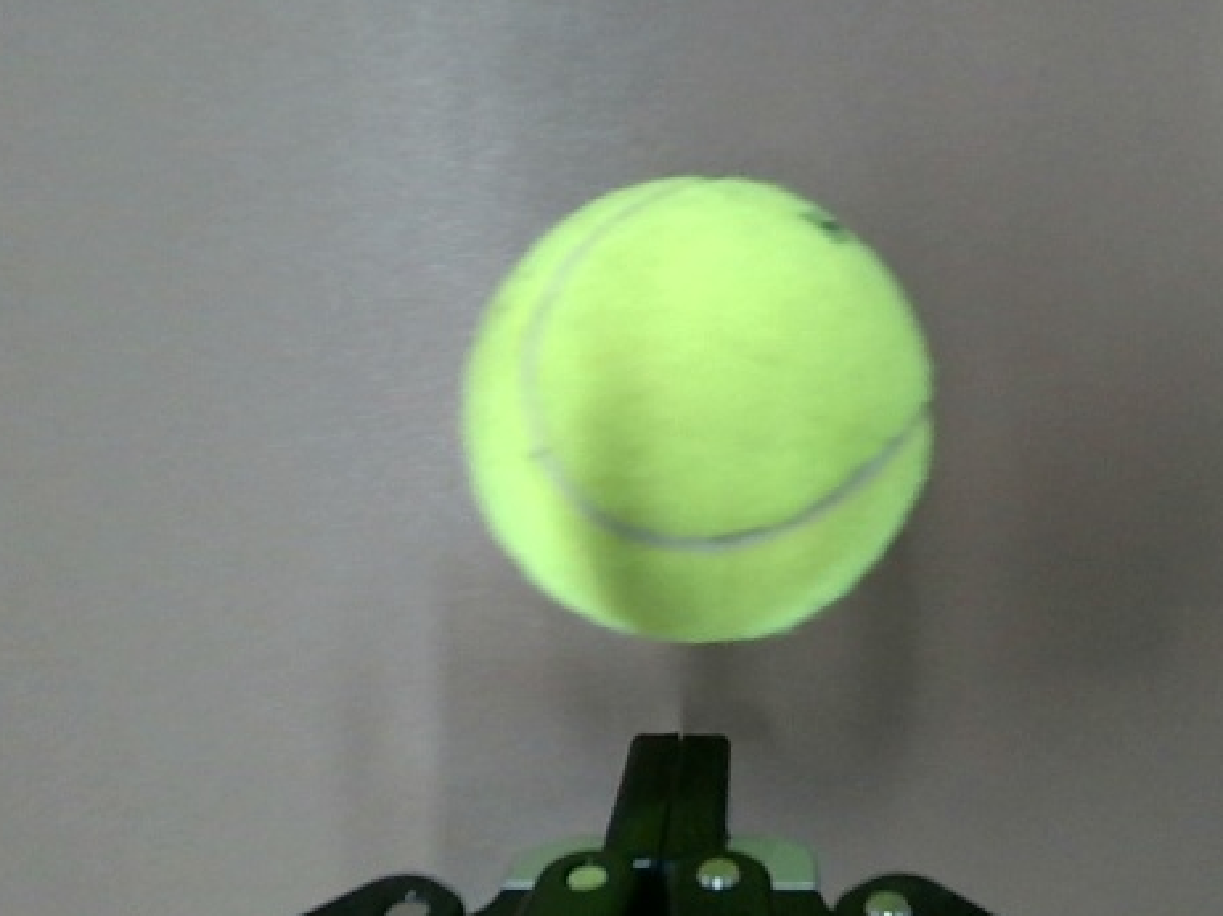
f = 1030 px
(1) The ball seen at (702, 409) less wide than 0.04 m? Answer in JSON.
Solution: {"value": false}
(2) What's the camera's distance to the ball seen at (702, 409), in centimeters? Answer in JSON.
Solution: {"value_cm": 12}
